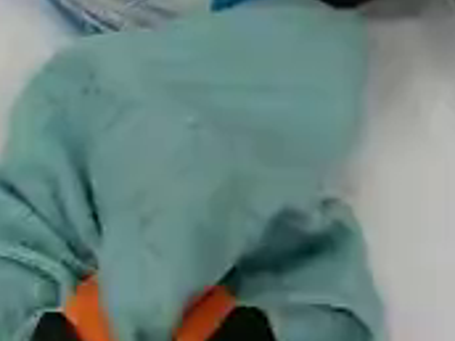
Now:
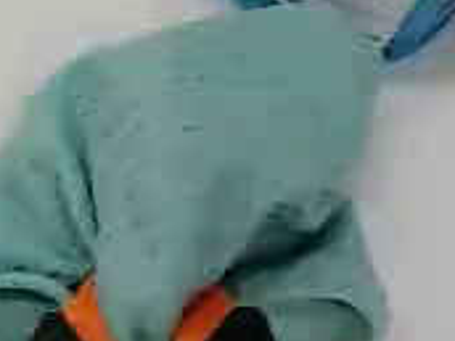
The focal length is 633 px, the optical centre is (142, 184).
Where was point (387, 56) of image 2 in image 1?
hidden
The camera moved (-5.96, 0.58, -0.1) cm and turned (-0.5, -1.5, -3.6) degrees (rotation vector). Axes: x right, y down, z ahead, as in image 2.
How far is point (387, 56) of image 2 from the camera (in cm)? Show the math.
Match in image 1: hidden, so can't triangulate
Estimated depth ≈ 23.9 cm
